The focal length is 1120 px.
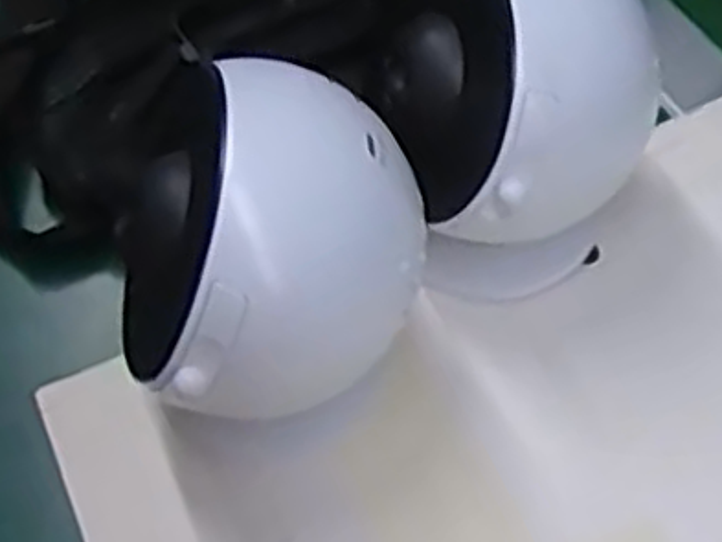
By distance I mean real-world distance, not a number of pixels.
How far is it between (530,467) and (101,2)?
0.269m

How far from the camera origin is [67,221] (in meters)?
0.444

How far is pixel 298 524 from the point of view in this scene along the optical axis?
1.193 feet

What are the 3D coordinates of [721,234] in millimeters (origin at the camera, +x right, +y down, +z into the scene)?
(134, -14, 420)

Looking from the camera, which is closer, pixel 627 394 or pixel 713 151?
pixel 627 394

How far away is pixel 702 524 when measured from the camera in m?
0.359

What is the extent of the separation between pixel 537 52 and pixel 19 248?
22.8 cm

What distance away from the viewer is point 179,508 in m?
0.369

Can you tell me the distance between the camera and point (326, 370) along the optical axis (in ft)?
1.108

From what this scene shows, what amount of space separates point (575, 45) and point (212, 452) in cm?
17.9

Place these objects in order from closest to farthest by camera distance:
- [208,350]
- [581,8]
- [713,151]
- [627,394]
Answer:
1. [208,350]
2. [581,8]
3. [627,394]
4. [713,151]

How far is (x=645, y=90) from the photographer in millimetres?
367

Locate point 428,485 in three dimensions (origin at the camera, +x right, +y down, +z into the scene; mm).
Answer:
(22, 69, 366)

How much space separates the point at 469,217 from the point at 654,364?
8.8 centimetres

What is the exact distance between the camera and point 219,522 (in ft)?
1.199

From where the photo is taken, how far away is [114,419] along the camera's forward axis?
38.8cm

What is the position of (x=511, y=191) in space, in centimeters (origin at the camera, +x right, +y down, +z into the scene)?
(4.6, -2.4, 34.3)

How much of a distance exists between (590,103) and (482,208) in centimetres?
4.7

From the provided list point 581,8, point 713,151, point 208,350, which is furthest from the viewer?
point 713,151

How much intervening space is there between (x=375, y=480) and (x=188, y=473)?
0.063 meters

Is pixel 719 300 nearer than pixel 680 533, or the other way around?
pixel 680 533

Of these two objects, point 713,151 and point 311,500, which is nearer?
point 311,500

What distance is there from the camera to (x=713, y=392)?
38.7cm
